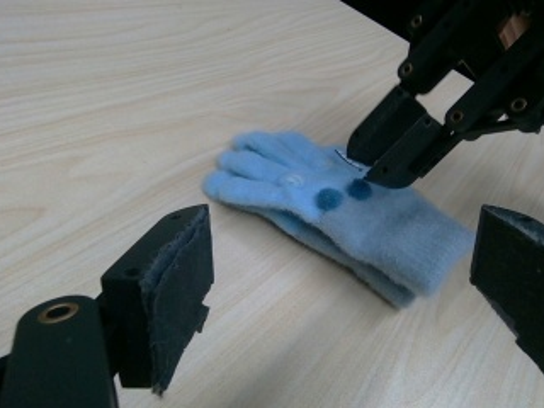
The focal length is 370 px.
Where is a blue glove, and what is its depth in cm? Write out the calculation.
Position in the image: (284, 175)
Opposite edges: (228, 151), (457, 259)
Size in the image = √((457 − 228)² + (259 − 151)²) = 253 px
Real size ≈ 13.2 cm
Depth = focal length × real size ÷ size in the image = 370 × 13.2 ÷ 253 = 19.3 cm
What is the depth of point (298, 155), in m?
0.214
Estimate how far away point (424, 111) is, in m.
0.171
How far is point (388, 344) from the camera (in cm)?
16.6
